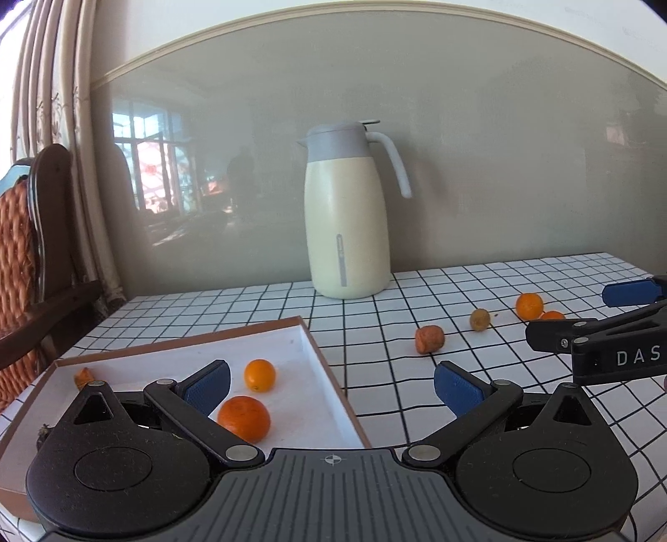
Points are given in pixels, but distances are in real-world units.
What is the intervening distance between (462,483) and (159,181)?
27.65 inches

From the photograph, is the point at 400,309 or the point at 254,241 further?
the point at 254,241

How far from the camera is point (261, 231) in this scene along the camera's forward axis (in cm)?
59.8

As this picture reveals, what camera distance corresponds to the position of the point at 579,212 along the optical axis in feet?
1.819

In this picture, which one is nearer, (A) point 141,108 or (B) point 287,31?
(B) point 287,31

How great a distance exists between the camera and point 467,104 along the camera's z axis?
19.60 inches

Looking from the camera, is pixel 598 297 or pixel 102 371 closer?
pixel 102 371

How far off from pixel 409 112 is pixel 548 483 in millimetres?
607

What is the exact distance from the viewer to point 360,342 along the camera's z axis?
368mm

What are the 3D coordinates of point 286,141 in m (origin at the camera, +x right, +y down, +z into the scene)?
(-0.089, -0.277, 0.539)

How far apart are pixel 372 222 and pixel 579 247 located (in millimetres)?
552

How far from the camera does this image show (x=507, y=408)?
0.075m

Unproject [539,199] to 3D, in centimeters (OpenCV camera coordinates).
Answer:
(44.8, -19.4, 55.2)

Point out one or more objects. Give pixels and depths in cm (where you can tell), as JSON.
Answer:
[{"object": "big orange", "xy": [246, 419], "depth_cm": 21.4}, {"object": "smaller orange", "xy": [259, 375], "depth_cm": 28.1}, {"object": "box", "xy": [334, 375]}]

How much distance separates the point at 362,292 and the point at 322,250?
0.088 m

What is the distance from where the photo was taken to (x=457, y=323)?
0.378 metres

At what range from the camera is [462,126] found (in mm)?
515

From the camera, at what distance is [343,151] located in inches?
16.53
